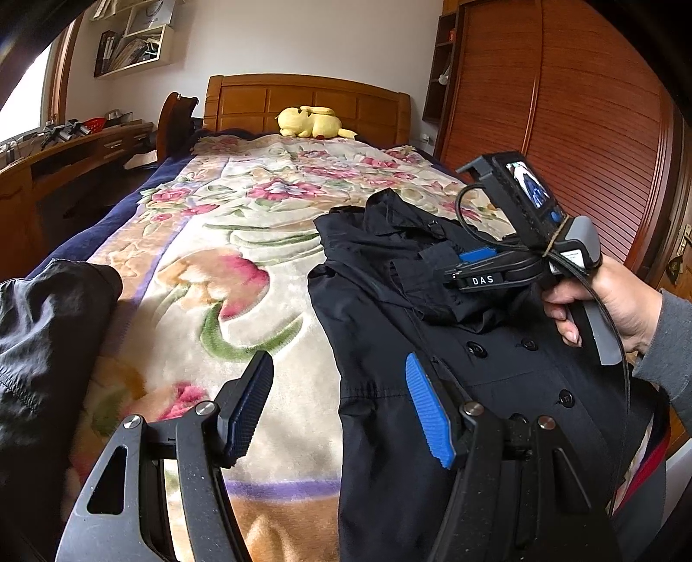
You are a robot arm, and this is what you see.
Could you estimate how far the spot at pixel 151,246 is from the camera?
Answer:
Roughly 36.0 centimeters.
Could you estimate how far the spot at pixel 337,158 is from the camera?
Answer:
Roughly 118.0 centimeters.
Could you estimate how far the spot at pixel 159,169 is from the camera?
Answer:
Roughly 75.5 centimeters.
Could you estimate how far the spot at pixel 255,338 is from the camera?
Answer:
Roughly 24.8 centimeters.
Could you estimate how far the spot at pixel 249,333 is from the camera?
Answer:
Roughly 25.1 centimeters.
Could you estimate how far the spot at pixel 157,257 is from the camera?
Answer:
Roughly 33.6 centimeters.
